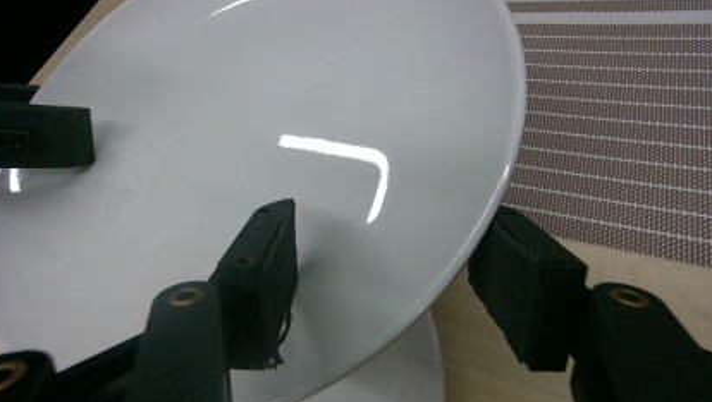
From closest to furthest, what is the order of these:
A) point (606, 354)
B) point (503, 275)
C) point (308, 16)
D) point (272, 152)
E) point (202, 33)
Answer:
point (606, 354) < point (503, 275) < point (272, 152) < point (308, 16) < point (202, 33)

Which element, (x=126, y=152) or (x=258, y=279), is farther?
(x=126, y=152)

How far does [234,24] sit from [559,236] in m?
0.181

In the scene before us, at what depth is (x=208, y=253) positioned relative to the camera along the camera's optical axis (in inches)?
4.12

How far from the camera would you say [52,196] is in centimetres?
14.3

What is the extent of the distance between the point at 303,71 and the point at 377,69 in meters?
0.031

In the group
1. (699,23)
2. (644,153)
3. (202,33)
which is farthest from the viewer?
(699,23)

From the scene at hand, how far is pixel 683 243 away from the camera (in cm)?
17.1

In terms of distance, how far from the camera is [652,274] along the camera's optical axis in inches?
6.63

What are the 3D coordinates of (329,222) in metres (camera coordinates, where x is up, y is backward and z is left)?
(-0.005, -0.094, 0.007)

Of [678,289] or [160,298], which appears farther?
[678,289]

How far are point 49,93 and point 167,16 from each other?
6.3 centimetres

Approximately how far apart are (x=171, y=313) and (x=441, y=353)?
0.484ft

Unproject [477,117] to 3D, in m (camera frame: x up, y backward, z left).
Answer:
(0.019, -0.087, -0.028)

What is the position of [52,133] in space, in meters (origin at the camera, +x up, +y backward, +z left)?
(0.025, -0.137, 0.113)

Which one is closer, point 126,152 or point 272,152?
point 272,152

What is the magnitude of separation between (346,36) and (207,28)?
77mm

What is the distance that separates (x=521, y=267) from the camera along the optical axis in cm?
7.1

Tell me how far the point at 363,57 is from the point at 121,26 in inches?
5.17

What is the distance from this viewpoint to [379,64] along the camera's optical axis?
0.354ft

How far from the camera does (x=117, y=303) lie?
0.339ft

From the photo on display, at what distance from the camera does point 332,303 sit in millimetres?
84

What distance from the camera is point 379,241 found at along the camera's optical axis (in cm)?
8.7
